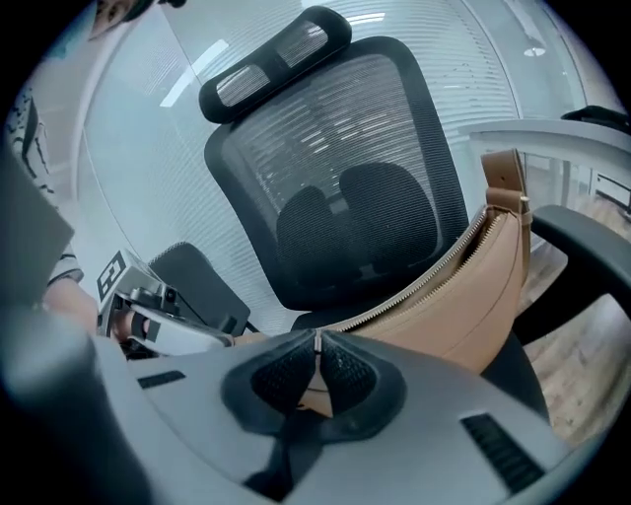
In terms of distance to the camera, between the spot at (387, 123) and the spot at (285, 142) the larger belongs to the spot at (285, 142).
